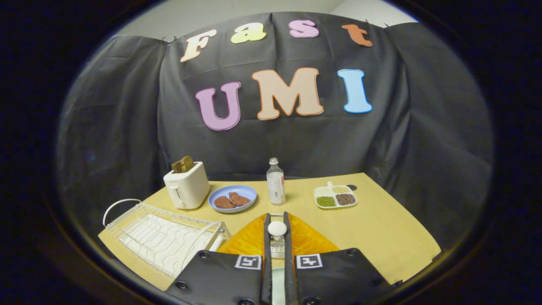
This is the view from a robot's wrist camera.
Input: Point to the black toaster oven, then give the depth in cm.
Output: Can't see any black toaster oven
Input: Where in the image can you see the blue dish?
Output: (232,198)
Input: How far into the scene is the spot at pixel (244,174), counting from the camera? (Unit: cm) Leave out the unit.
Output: 86.2
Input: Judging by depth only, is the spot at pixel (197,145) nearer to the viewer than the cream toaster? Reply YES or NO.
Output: NO
